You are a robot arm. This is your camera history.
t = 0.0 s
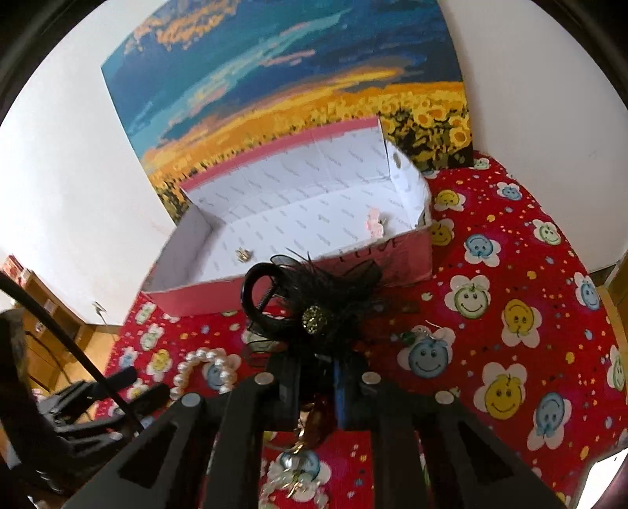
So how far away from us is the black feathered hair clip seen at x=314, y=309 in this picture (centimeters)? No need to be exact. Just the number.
12
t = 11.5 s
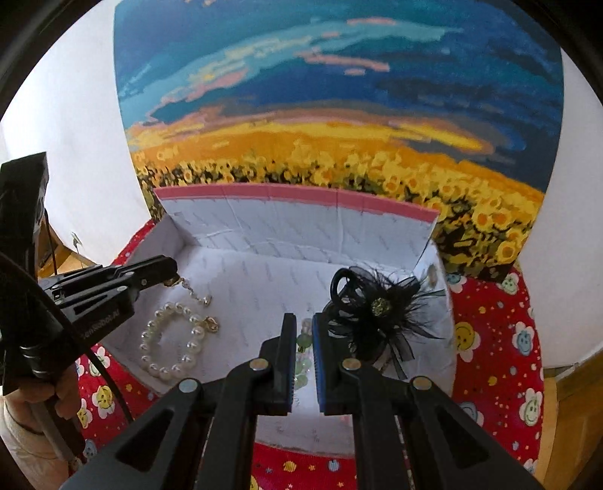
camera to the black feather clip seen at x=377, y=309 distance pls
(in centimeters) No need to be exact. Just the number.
15
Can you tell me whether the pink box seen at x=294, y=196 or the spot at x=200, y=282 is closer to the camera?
pink box seen at x=294, y=196
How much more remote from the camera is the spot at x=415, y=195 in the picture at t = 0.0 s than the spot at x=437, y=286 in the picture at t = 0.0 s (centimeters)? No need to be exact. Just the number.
3
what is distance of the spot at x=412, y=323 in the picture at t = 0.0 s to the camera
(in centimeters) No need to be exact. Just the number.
15
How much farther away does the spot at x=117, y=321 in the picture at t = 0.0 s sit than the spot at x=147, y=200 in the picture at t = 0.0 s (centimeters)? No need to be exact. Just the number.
56
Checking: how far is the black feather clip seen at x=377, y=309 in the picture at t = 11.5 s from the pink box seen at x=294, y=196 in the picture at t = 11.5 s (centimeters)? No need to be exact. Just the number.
10
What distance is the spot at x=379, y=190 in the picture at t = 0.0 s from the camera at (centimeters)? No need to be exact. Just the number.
26
